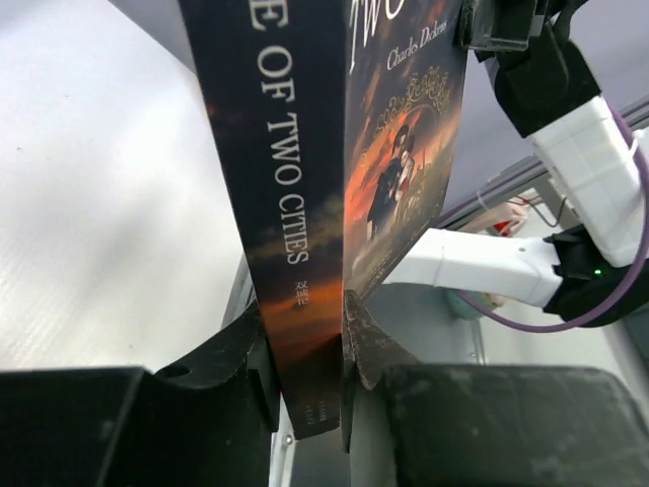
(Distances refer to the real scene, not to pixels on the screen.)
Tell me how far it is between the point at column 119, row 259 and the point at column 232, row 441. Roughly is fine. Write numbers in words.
Thirty-six centimetres.
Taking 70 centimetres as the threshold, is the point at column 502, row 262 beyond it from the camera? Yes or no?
No.
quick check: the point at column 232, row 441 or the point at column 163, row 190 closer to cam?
The point at column 232, row 441.
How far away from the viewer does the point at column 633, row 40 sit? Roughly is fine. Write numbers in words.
Fifty-seven centimetres.
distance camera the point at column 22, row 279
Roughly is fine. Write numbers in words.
Thirty-one centimetres.
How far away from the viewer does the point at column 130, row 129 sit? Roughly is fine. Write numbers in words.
Forty-five centimetres.
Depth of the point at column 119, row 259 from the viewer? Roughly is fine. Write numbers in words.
Thirty-seven centimetres.
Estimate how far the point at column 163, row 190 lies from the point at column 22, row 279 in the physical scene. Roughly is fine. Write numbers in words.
Eighteen centimetres.
